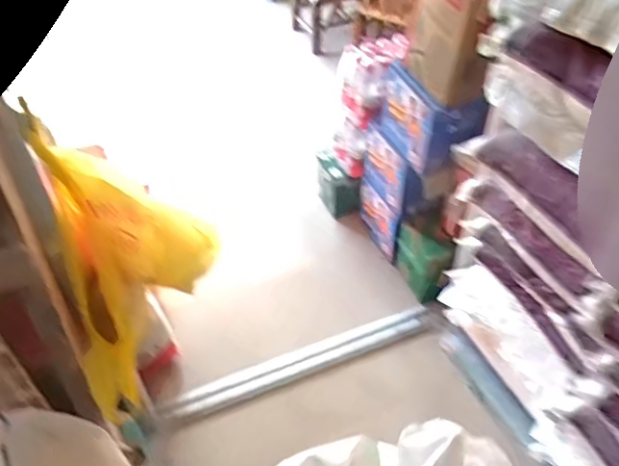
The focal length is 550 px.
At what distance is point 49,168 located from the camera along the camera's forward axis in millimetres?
935

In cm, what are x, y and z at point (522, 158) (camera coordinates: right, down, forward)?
(42.2, -14.8, 109.3)

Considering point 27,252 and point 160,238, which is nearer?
point 27,252

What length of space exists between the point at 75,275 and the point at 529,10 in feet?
3.038

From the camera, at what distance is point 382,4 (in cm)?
264.1

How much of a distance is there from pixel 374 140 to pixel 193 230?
848mm

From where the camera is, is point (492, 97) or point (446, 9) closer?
point (492, 97)

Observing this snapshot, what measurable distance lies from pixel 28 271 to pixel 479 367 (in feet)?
4.062

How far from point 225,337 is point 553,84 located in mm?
1235

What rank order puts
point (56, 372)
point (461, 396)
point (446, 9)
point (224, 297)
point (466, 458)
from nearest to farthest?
point (466, 458) → point (56, 372) → point (446, 9) → point (461, 396) → point (224, 297)

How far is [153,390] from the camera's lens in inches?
61.94

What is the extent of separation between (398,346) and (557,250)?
73.0 centimetres

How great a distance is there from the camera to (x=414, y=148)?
1.548 meters

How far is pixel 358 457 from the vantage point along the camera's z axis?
0.606 metres

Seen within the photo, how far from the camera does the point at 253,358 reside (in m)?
1.780

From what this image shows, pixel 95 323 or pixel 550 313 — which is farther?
pixel 550 313

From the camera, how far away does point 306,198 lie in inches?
87.66

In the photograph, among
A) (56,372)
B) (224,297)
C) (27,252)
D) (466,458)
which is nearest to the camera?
(466,458)

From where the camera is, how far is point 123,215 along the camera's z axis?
100.0cm

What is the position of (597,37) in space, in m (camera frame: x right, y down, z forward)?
(0.441, -0.300, 0.845)

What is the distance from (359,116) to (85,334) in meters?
1.095

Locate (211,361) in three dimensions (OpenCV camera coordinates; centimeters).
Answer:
(-30.9, 40.6, 174.6)

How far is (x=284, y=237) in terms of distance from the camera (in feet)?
6.577
